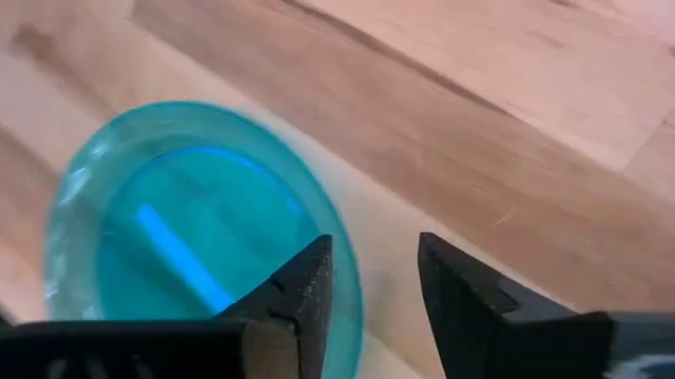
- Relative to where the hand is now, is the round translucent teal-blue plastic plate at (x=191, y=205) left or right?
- left
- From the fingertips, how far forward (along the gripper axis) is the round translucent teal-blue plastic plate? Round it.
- approximately 5 cm
